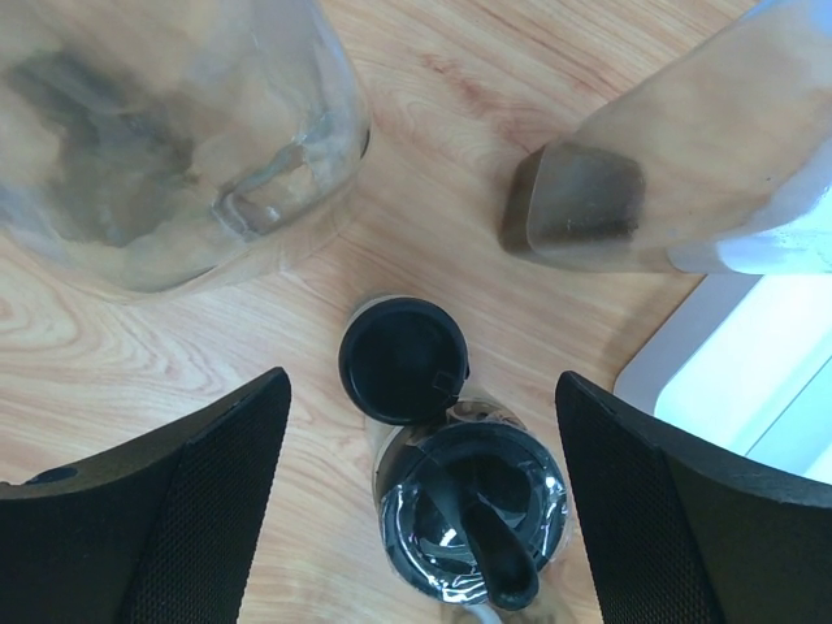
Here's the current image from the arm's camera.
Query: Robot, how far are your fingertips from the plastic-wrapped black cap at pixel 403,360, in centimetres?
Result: Around 1.6 cm to the plastic-wrapped black cap at pixel 403,360.
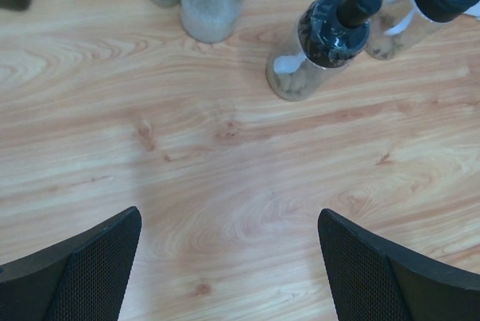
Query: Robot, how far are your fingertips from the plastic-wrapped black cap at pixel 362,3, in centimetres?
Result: Around 18.8 cm to the plastic-wrapped black cap at pixel 362,3.
